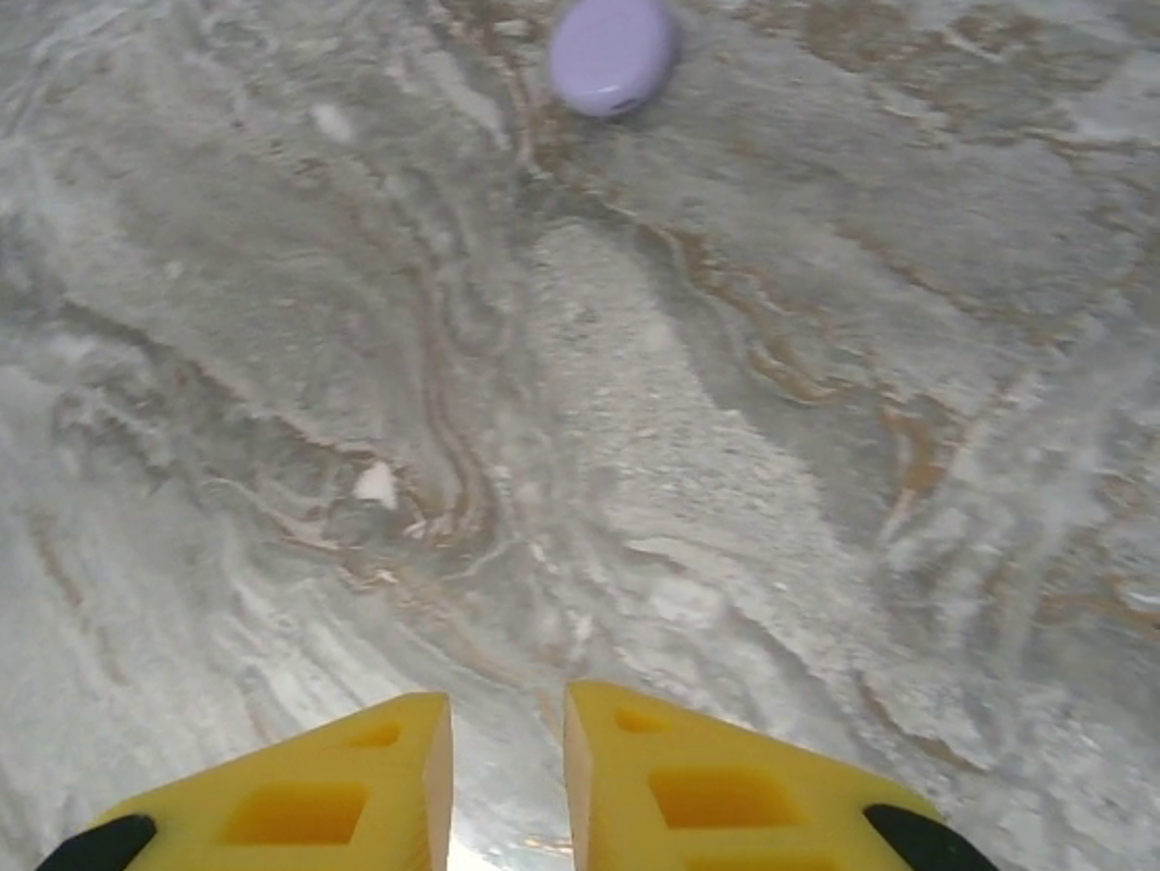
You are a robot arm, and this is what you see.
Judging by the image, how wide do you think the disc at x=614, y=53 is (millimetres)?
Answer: roughly 49 millimetres
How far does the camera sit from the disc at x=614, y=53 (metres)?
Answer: roughly 0.302 metres
